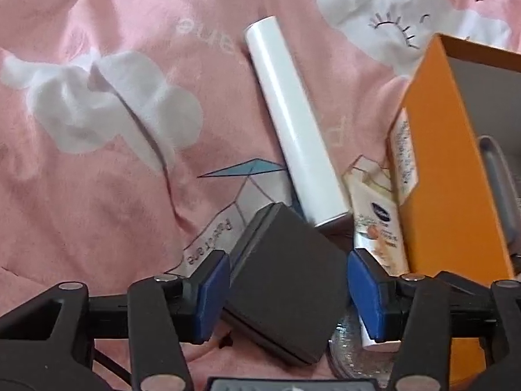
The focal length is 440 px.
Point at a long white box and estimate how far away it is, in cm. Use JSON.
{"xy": [295, 123], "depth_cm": 29.0}
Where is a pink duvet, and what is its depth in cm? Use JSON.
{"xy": [86, 0], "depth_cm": 33.0}
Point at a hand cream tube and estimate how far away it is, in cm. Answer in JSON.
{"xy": [379, 227], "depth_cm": 28.2}
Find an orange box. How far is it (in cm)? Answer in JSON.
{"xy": [450, 175], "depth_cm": 24.1}
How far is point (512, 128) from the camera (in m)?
0.350
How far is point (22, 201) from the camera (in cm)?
18.3
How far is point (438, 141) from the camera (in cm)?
26.3
